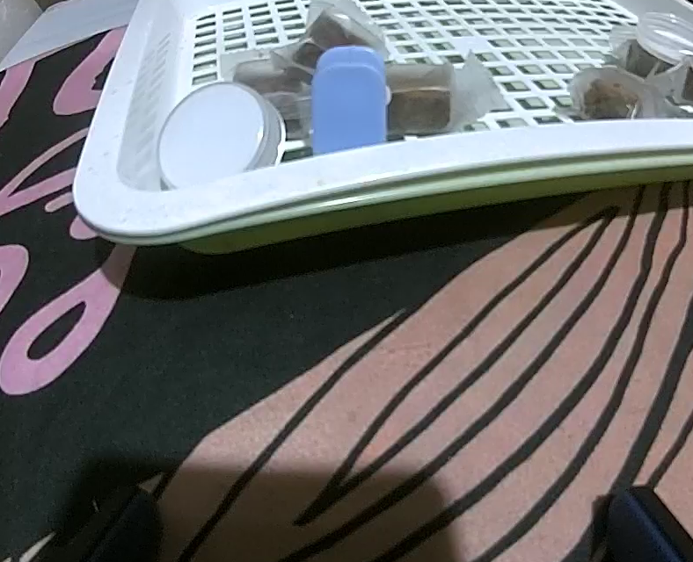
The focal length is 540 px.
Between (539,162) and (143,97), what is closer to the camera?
(539,162)

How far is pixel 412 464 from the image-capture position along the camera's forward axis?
0.116 meters

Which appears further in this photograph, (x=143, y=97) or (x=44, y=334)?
(x=143, y=97)

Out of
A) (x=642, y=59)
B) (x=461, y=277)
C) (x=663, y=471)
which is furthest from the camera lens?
(x=642, y=59)

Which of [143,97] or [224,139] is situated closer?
[224,139]

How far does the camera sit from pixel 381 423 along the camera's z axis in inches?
4.85

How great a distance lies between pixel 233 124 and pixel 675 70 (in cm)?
15.9

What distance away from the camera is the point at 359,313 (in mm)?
146

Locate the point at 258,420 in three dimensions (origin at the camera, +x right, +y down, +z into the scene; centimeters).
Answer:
(-2.1, 3.3, 12.6)

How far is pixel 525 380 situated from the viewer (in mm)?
129

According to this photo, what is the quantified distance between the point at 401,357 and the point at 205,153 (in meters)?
0.082

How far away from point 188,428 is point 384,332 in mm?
56

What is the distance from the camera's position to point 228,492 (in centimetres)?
11.3

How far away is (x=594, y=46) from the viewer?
242mm

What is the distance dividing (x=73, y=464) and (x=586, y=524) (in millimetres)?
124

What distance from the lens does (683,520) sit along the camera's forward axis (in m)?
0.099

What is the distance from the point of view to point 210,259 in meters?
0.163

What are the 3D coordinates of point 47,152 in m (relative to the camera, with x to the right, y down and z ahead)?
(-0.139, -0.062, 0.219)

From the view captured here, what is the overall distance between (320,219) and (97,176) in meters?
0.065

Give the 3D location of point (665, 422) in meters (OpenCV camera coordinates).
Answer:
(0.081, 0.035, 0.116)

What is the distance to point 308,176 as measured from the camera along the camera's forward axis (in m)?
0.128

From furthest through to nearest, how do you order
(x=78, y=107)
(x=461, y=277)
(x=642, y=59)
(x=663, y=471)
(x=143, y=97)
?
(x=78, y=107) > (x=642, y=59) > (x=143, y=97) > (x=461, y=277) > (x=663, y=471)

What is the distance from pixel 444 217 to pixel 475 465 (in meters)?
0.083
